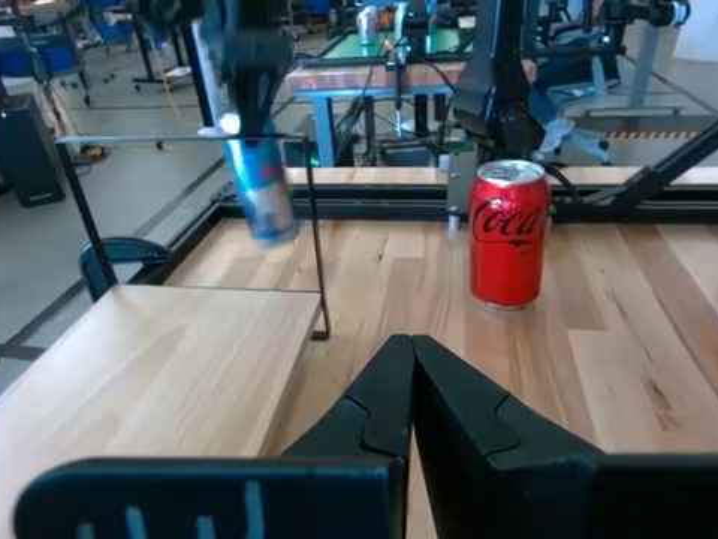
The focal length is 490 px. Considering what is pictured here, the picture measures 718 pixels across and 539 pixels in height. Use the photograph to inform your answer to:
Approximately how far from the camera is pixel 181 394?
321mm

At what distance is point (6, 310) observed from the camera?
2.107m

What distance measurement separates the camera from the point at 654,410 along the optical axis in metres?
0.332

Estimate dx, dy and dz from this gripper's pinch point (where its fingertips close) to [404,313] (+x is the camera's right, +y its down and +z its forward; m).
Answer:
(0.031, 0.021, 0.343)

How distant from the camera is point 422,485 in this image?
29.9 centimetres

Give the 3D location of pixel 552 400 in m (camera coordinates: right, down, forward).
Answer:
(0.142, 0.096, 0.349)

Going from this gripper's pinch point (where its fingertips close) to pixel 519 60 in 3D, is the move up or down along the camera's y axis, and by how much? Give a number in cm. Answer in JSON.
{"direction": "up", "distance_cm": 24.1}

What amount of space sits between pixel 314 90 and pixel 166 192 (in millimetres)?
1899

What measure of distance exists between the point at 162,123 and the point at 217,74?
14.911ft

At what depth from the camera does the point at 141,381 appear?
0.335 m

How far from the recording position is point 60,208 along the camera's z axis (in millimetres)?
3049

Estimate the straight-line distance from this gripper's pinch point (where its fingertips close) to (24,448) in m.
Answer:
0.293

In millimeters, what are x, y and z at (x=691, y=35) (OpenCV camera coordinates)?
(3132, -2202, 4470)

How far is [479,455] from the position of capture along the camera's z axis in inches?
2.35

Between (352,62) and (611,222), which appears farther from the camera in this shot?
(352,62)

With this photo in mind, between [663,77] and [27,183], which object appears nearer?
[27,183]

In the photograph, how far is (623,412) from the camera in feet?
1.094

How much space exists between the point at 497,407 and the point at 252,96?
392 mm

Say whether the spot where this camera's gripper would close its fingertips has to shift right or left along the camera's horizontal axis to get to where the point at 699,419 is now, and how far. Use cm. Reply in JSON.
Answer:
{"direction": "right", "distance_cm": 22.1}

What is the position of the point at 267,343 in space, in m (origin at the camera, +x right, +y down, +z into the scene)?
(-0.068, 0.055, 0.360)

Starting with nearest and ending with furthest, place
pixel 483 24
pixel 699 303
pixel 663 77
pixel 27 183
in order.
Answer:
1. pixel 699 303
2. pixel 483 24
3. pixel 27 183
4. pixel 663 77

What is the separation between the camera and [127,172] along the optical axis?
11.572ft

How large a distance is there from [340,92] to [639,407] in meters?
1.489

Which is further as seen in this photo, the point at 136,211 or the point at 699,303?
the point at 136,211

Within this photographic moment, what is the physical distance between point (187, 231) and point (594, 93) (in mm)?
2875

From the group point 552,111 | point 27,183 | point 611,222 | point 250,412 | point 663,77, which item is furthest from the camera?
point 663,77

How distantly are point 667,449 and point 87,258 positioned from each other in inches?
21.58
